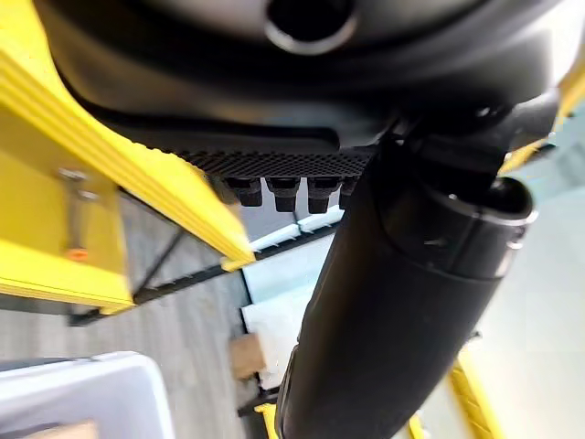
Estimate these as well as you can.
**Question:** Depth of the spot at pixel (96, 123) from the viewer (mm)?
**Answer:** 282 mm

**Question:** Depth of the spot at pixel (395, 400) from the viewer (mm)?
**Answer:** 88 mm

**Question:** Depth of the spot at pixel (432, 357) from the viewer (mm)?
**Answer:** 80 mm

**Question:** Depth of the spot at pixel (3, 333) from the viewer (mm)?
**Answer:** 631 mm

**Question:** Depth of the spot at pixel (479, 280) from the viewer (mm)?
**Answer:** 70 mm

**Question:** Depth of the spot at pixel (57, 86) from the viewer (mm)?
**Answer:** 242 mm

**Question:** Given 400 mm, is the spot at pixel (3, 326) nearer the camera than that? Yes or no?
**Answer:** no

